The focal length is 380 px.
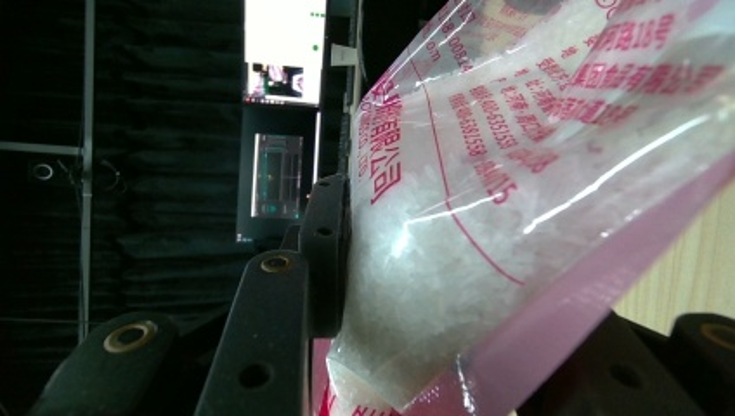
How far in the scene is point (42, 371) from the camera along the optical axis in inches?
89.16

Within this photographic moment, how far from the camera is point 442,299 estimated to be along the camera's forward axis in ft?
0.241

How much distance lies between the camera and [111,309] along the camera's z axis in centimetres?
222.9

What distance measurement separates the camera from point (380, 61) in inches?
45.72

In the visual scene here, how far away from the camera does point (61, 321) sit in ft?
7.343

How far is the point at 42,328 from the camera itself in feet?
7.332

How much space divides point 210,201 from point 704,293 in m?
2.294

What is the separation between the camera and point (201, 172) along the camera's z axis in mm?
2189

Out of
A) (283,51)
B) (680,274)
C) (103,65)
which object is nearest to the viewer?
(680,274)

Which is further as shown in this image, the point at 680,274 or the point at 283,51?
the point at 283,51

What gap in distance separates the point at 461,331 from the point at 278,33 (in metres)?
1.937

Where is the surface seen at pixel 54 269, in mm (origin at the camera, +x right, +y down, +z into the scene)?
(-1842, 360, 2198)

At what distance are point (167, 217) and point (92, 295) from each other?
0.649 metres

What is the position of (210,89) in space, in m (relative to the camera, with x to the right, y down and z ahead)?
(-0.893, -0.679, 2.136)

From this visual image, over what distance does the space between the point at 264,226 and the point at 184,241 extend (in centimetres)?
69.4

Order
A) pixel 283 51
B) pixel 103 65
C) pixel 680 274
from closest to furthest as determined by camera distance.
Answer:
pixel 680 274 → pixel 283 51 → pixel 103 65

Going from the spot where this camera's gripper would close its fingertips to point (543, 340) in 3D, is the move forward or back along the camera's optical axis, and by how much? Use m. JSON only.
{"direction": "back", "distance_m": 0.052}

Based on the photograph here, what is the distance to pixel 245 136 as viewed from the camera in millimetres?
1806

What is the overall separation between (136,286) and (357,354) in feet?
8.483

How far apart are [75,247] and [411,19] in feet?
7.450

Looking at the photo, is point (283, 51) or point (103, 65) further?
point (103, 65)

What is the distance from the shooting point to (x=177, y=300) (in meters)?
2.256

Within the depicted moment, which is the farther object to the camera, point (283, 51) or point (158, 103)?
point (158, 103)

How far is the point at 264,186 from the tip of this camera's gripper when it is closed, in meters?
1.794

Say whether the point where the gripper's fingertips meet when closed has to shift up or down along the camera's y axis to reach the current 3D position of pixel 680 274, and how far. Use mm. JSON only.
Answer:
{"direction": "down", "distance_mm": 32}

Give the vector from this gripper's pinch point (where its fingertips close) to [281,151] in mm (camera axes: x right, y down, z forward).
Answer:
(-422, -281, 1702)

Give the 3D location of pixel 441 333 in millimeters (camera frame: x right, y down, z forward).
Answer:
(14, 24, 73)
